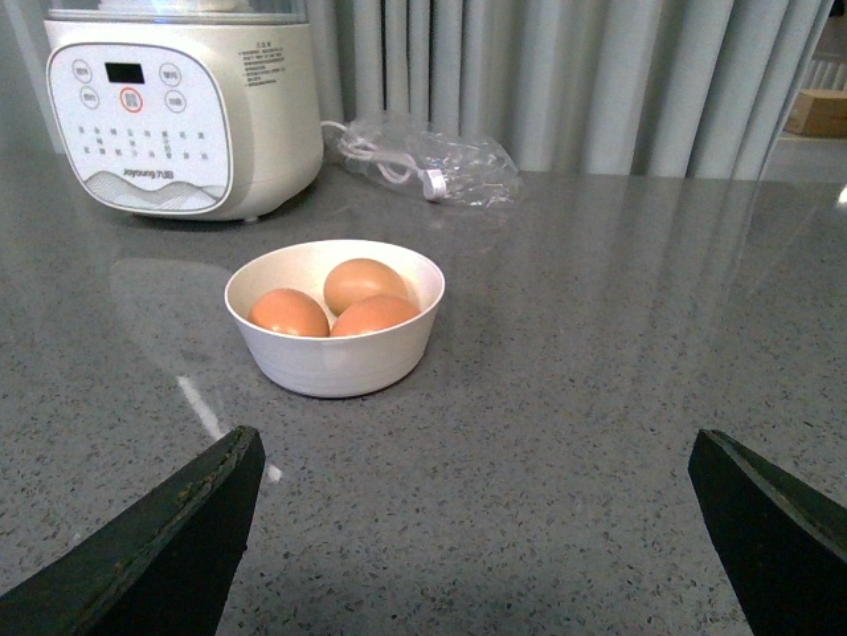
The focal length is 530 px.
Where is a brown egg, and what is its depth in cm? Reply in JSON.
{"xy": [286, 310], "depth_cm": 27.3}
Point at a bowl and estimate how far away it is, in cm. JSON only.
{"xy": [351, 365], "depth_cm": 25.5}
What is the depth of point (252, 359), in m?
0.309
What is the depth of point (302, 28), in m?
0.488
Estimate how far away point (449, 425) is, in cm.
26.3
